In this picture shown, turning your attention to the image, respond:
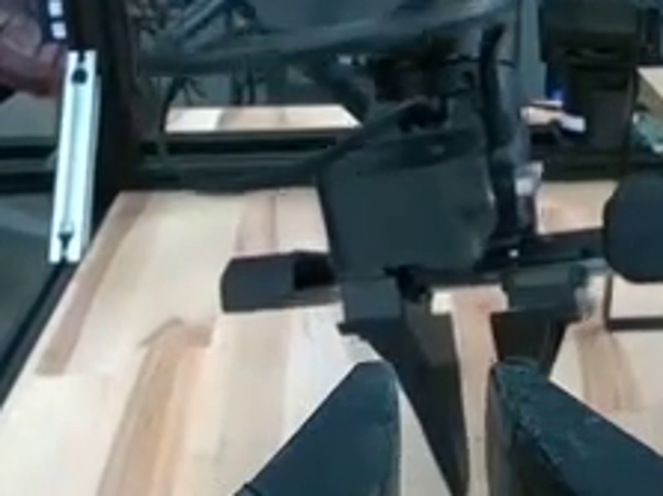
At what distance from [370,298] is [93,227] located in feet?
1.280

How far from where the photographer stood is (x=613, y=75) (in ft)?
2.222

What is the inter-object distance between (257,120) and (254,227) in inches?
7.51

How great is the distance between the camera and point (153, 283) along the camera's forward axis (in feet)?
1.958

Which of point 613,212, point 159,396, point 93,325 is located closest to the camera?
point 613,212

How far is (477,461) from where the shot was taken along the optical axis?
0.433 meters

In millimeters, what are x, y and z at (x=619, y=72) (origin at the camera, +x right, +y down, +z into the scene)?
(203, -123, 675)

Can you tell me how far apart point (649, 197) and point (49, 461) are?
29.1 cm

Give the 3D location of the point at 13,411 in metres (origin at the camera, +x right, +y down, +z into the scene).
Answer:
(-0.155, 0.080, 0.481)

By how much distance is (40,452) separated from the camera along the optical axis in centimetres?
45.2

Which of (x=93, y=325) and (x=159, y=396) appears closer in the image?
(x=159, y=396)

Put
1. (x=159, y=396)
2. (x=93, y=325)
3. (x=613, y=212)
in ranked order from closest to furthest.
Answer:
1. (x=613, y=212)
2. (x=159, y=396)
3. (x=93, y=325)

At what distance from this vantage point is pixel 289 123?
80.7 cm

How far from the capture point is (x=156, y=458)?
44.6 centimetres

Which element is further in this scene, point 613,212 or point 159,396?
point 159,396

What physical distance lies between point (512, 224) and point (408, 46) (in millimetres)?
75

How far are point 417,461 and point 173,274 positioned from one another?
229 millimetres

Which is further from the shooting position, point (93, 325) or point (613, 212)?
point (93, 325)

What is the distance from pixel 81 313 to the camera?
1.858ft

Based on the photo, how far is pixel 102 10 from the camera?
2.162 ft

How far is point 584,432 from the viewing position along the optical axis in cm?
8.5

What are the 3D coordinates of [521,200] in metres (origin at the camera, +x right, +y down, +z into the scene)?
(0.065, -0.016, 0.330)

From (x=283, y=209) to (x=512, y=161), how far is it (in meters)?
0.372
